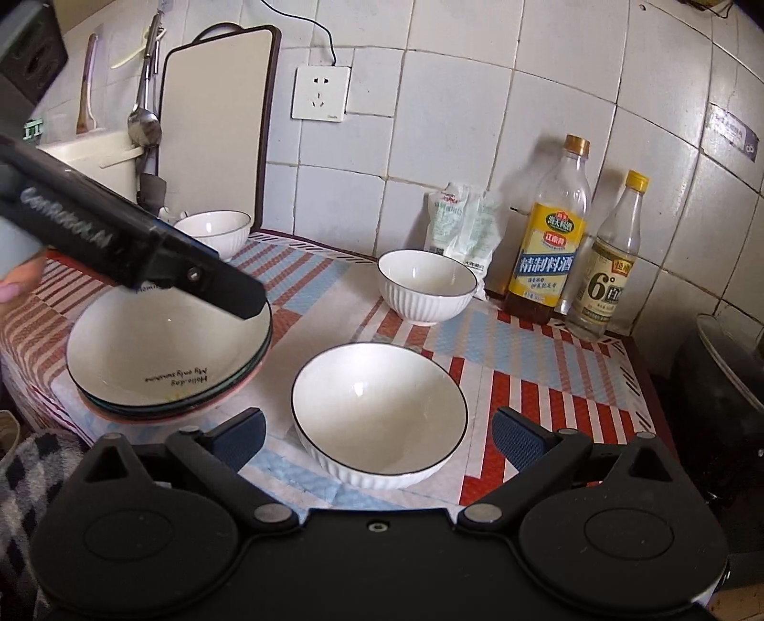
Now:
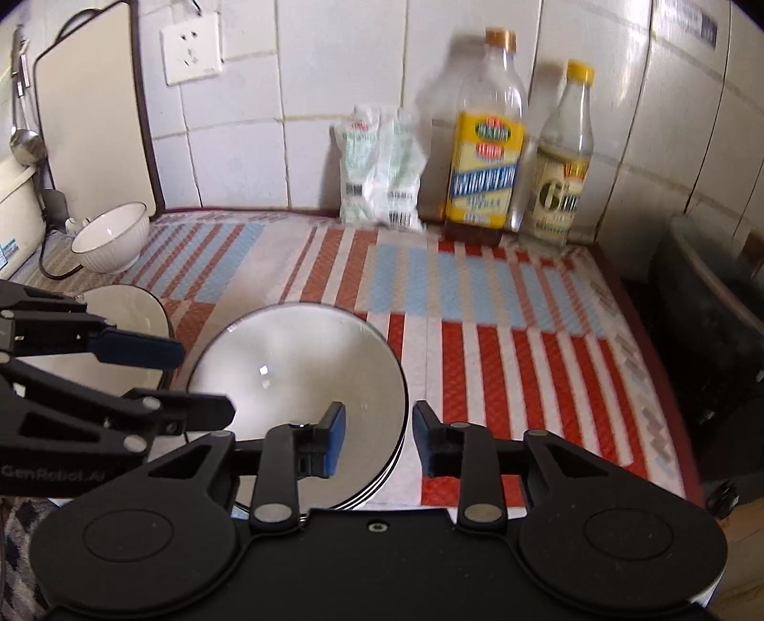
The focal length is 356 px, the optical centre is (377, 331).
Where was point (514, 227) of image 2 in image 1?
[564, 310]
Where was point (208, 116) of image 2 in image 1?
[321, 157]
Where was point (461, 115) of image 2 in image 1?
[536, 206]
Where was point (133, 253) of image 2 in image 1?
[226, 255]
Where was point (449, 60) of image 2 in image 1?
[532, 157]
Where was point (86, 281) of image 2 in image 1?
hidden
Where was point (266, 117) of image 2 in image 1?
[371, 171]
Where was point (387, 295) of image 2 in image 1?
[451, 343]
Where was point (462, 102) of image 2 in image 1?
[538, 196]
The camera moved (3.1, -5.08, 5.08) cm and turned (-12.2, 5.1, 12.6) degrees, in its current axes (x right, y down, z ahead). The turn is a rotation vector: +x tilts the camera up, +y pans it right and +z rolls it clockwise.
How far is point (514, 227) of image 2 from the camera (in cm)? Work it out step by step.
In image 1: (564, 310)
Lens distortion: too large to triangulate
Depth by eye ≈ 44.2 cm
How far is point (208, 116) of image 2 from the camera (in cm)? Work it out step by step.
In image 1: (321, 157)
Lens distortion: too large to triangulate
Depth by eye ≈ 37.9 cm
